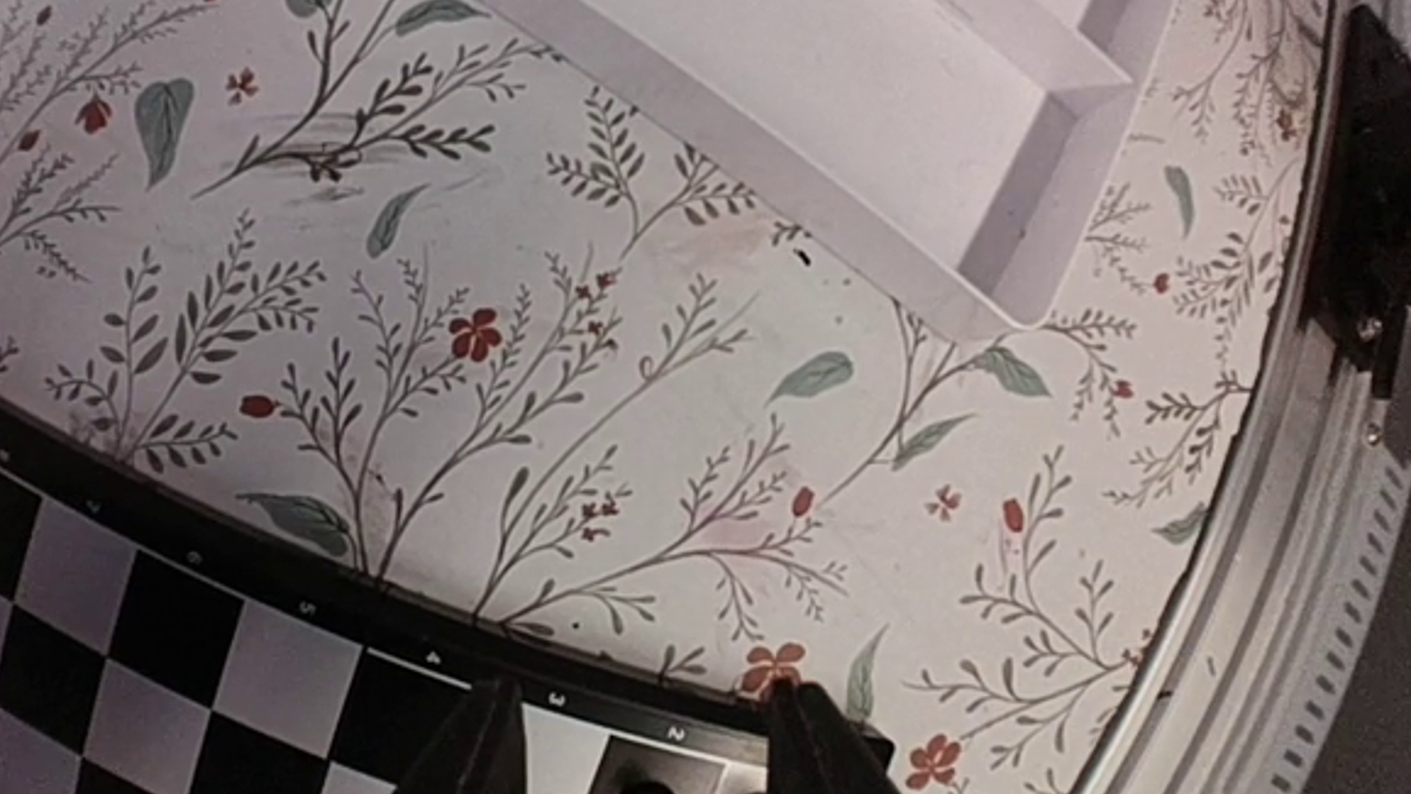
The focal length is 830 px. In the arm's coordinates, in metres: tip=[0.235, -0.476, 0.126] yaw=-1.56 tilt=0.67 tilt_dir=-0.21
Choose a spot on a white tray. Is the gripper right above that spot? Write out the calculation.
White tray: pixel (892, 1)
Where the gripper would land: (569, 587)
Offset right in the picture ≈ 0.102 m
Offset up in the picture ≈ 0.180 m
Picture right, in the arm's axes = (cos(yaw), sin(yaw)) = (cos(-1.56), sin(-1.56)) = (0.011, -1.000)
Picture up, in the arm's axes = (-sin(yaw), cos(yaw)) = (1.000, 0.011)
Move = offset right × picture right + offset up × picture up = 0.102 × (0.011, -1.000) + 0.180 × (1.000, 0.011) = (0.181, -0.100) m
Target = tip + move = (0.235, -0.476) + (0.181, -0.100) = (0.416, -0.576) m
Length of the move = √(0.181² + (-0.100)²) = 0.207 m
Lined up (within 0.02 m)? 0.207 ≥ 0.02, so no
